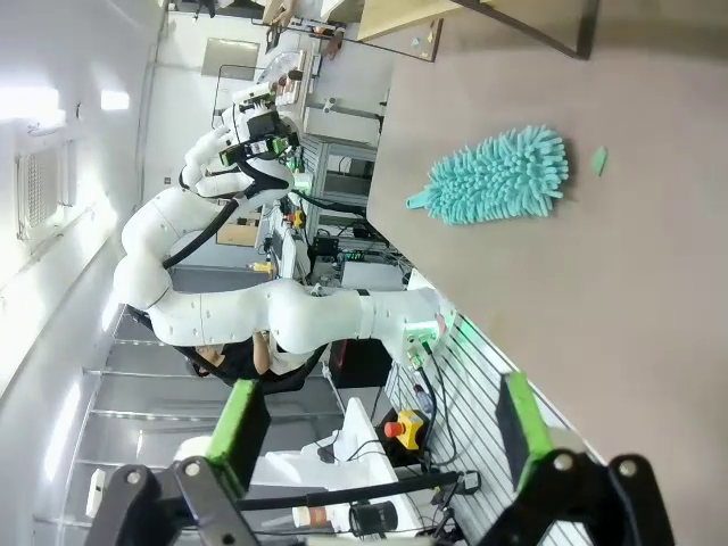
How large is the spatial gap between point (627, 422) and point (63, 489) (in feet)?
10.979

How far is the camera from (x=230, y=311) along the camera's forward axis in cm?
85.5

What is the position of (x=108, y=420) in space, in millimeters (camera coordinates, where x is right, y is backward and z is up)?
(-2133, -2828, -1159)

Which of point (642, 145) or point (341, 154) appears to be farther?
point (341, 154)

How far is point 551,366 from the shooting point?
0.454m

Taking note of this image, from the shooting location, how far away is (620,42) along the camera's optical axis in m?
0.340

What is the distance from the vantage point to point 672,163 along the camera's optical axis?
0.990 feet

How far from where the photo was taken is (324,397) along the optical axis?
3.617m

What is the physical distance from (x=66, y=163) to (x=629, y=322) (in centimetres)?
370.8

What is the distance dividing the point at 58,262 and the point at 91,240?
692mm

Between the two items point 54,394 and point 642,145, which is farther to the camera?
point 54,394

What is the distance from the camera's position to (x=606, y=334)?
1.245 ft

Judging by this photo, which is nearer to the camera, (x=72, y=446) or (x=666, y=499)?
(x=666, y=499)

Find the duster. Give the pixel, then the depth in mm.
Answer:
[494, 176], 513 mm

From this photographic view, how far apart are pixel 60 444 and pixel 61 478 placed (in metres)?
0.263

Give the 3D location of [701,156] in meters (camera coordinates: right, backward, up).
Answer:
(0.304, -0.270, 0.113)

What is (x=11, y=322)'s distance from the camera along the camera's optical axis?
188.4 cm

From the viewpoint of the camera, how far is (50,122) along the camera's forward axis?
2324 mm
